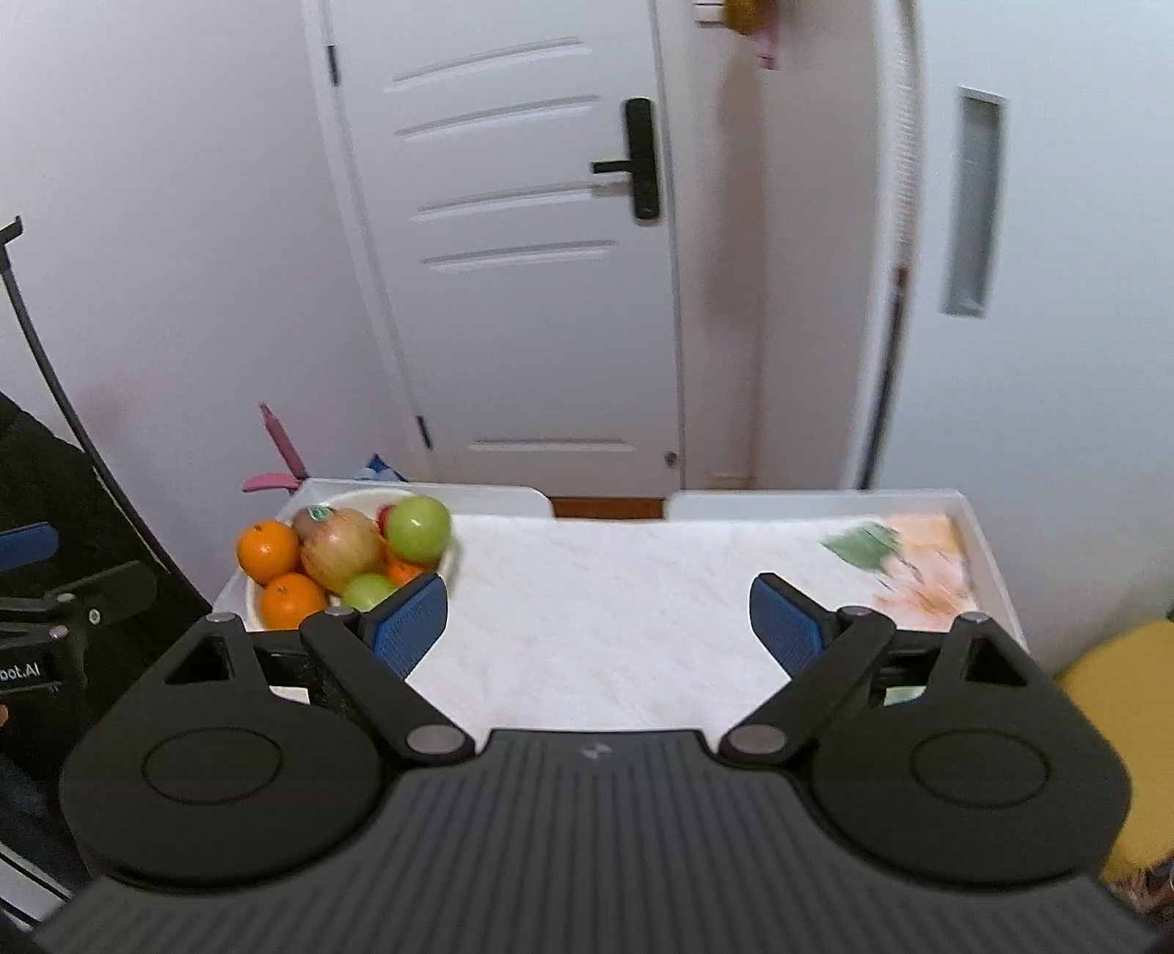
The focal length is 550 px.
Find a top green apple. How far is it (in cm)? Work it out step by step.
Position in the image: (419, 529)
Edge pixels: (406, 561), (430, 496)
Apparent size = √((430 - 406)² + (561 - 496)²) = 69 px
True size ≈ 5.6 cm
Distance = focal length × true size / apparent size = 550 × 5.6 / 69 = 44.6 cm
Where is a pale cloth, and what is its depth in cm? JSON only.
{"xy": [624, 588], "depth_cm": 43.0}
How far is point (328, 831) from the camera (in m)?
0.039
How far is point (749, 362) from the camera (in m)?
1.306
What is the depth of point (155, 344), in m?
0.708
